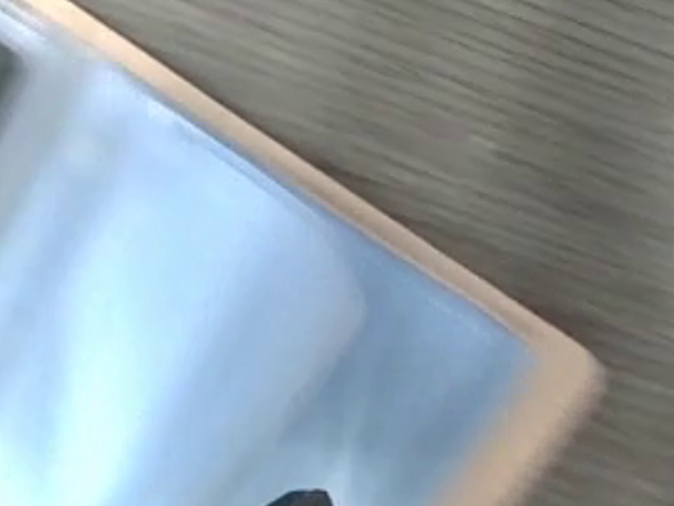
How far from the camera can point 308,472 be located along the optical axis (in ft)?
0.56

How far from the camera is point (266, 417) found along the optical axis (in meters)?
0.17

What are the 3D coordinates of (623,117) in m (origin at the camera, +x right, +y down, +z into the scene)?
(0.042, -0.020, 0.155)

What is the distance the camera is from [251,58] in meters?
0.16

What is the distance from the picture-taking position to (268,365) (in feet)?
0.55

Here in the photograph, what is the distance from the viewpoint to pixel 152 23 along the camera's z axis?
0.16m

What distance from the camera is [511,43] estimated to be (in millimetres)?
155

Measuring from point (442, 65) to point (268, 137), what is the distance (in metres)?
0.03

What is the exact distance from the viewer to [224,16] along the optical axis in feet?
0.53

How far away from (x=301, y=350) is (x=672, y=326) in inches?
2.24

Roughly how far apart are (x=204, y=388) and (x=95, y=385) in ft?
0.05

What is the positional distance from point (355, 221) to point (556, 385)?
39mm

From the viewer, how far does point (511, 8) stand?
0.15m

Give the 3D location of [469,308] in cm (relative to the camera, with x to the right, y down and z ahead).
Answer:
(2.0, 0.8, 16.3)

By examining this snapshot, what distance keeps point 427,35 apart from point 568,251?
0.121 feet

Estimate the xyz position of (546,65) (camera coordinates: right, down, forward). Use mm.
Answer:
(30, -27, 155)

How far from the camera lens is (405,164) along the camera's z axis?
161mm

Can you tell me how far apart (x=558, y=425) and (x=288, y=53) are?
0.222ft
